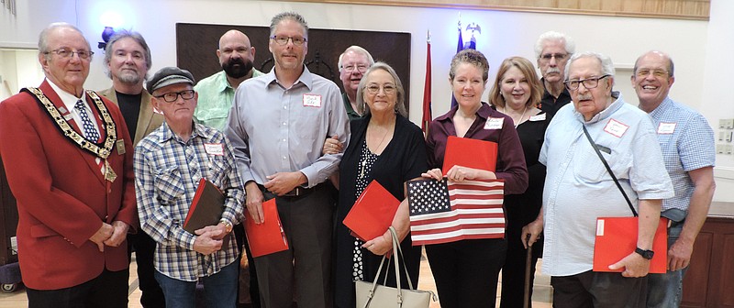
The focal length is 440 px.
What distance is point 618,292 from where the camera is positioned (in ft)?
6.22

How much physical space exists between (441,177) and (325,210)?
27.0 inches

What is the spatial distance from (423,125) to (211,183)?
4187 mm

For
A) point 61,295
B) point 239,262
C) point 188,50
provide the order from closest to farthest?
point 61,295 → point 239,262 → point 188,50

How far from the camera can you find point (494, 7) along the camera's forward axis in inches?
237

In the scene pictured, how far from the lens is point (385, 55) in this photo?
5.95 meters

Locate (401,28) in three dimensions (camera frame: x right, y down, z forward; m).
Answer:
(0.46, -1.69, 5.96)

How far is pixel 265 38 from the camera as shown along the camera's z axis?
5.72 meters

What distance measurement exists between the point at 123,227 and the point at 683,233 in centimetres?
263

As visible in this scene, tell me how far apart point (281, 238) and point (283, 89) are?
2.56ft

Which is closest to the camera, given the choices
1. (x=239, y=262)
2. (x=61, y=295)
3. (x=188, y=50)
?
(x=61, y=295)

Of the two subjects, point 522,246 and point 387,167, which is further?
point 522,246

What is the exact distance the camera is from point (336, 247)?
2330 millimetres

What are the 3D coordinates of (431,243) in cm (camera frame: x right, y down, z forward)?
(30, 42, 207)

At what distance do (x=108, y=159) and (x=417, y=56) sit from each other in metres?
4.65

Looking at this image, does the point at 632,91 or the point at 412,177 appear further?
the point at 632,91

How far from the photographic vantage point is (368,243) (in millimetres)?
2088

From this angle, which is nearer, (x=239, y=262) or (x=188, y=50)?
(x=239, y=262)

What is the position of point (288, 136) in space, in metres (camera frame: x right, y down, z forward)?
(-0.41, -0.09, 2.30)

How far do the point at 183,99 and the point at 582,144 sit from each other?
1.79 meters

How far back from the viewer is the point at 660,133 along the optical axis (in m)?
2.13

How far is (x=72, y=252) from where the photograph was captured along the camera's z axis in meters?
1.87

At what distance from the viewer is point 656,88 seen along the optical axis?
2.16 metres
